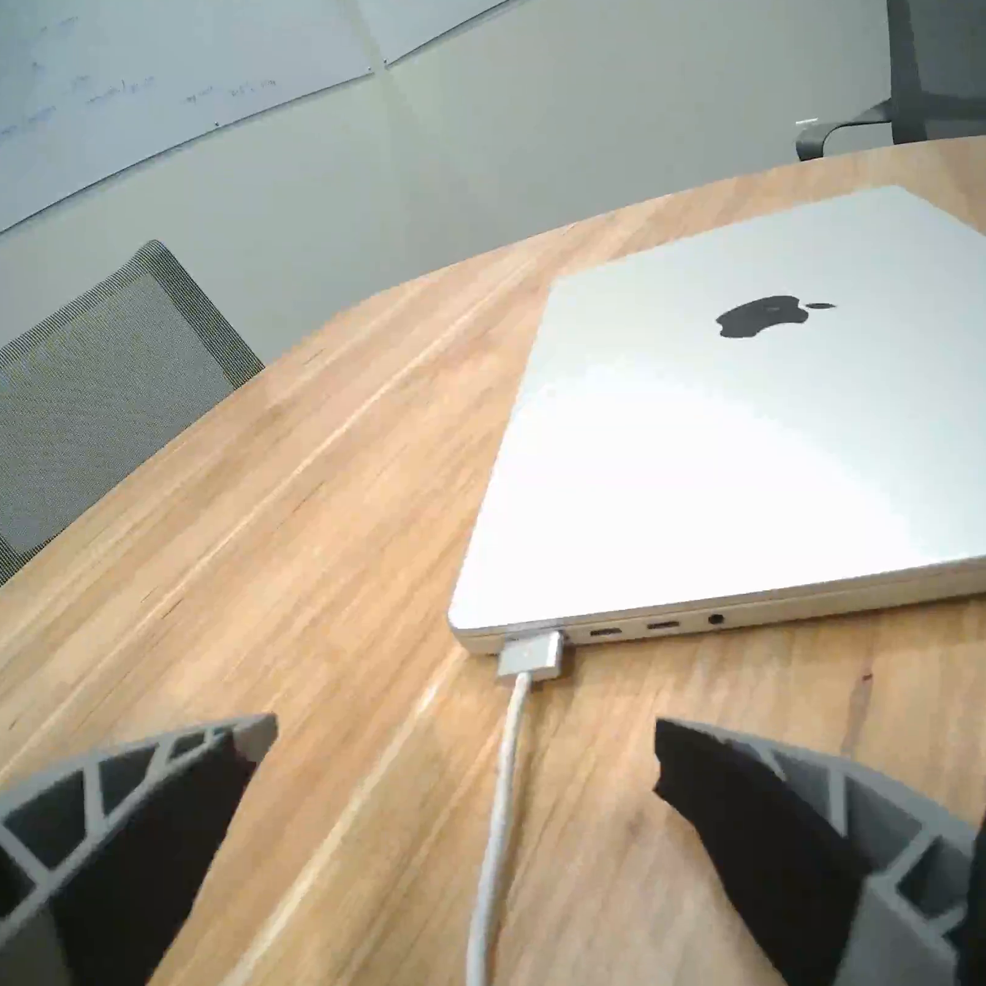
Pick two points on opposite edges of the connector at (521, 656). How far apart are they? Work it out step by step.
Real span: about 1.7 cm
Endpoints: (499, 656), (562, 656)
Span in pixels = 562 - 499 = 63 px
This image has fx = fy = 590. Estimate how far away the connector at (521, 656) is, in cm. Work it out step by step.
Depth = focal length * real span / span in pixels = 590 * 1.7 / 63 = 15.9 cm
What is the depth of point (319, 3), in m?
1.918
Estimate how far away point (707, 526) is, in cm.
15.7
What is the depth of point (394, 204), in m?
2.284
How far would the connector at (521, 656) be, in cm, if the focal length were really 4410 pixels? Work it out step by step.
Depth = focal length * real span / span in pixels = 4410 * 1.7 / 63 = 119.0 cm
